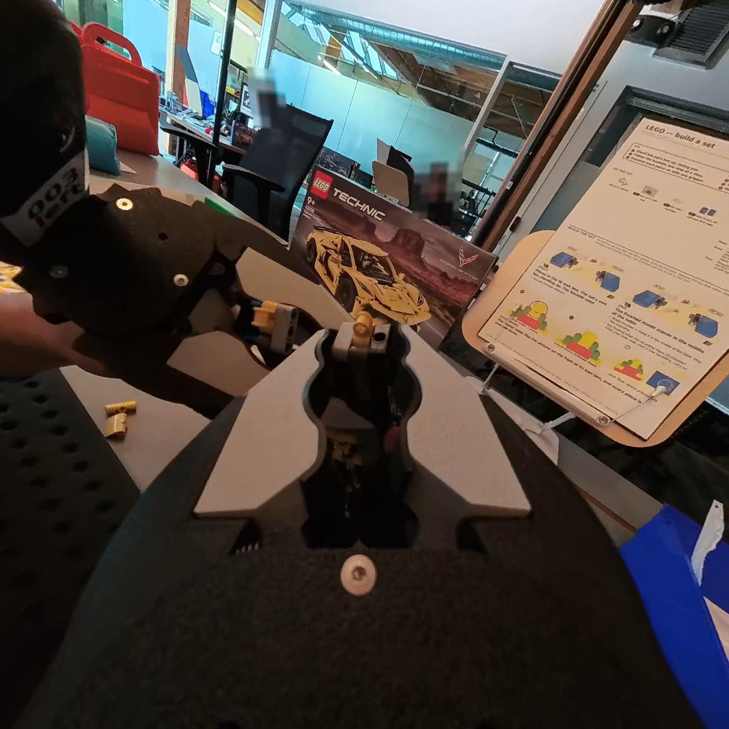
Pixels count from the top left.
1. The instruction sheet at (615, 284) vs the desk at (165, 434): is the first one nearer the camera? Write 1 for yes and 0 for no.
0
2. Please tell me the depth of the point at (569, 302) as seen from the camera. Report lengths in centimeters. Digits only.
50.1
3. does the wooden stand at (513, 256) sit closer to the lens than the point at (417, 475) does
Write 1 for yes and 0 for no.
0
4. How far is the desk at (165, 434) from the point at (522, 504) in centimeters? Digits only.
34.8
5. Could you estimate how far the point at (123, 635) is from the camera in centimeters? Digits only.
4.3
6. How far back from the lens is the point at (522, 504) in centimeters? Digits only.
6.4
